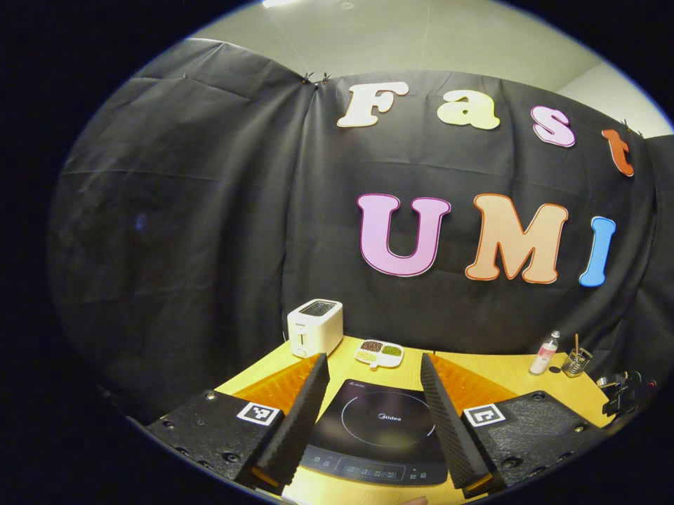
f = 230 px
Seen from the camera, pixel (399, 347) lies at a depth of 681 mm.
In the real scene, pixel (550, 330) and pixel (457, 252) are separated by 517 mm, point to point.
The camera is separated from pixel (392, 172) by 678 mm.
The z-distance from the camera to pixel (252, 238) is 742 mm.
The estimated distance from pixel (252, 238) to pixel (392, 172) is 535 mm.
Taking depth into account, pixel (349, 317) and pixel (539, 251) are 703 mm apart.
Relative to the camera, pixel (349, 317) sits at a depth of 796 mm.
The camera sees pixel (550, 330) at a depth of 475 mm.
